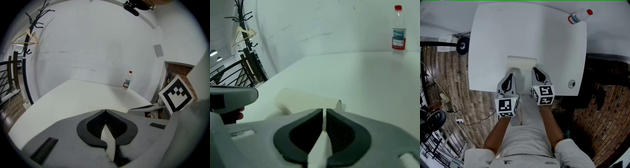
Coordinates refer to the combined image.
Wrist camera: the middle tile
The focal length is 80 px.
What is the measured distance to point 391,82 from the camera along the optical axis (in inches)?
6.30

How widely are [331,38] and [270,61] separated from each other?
3.280 feet

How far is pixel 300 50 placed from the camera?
0.63 metres

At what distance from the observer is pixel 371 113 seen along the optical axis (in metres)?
0.14

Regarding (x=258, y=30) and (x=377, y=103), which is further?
(x=258, y=30)

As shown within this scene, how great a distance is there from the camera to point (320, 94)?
9.17 inches

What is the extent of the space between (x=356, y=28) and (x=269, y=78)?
5.505ft

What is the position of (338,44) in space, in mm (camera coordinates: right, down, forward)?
(149, -249, 429)

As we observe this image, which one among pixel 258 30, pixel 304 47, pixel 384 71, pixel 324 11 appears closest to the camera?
pixel 384 71

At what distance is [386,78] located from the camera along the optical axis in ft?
0.59

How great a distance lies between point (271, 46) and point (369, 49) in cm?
102.4

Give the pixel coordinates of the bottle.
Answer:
[398,35]

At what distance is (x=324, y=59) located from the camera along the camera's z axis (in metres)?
0.44

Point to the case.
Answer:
(306,101)

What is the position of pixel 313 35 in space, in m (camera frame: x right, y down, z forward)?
(-0.020, -0.342, 0.482)

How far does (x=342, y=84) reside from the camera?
0.23 meters

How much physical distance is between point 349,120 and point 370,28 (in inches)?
18.09

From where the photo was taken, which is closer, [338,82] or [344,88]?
[344,88]

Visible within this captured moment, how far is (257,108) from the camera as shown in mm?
262
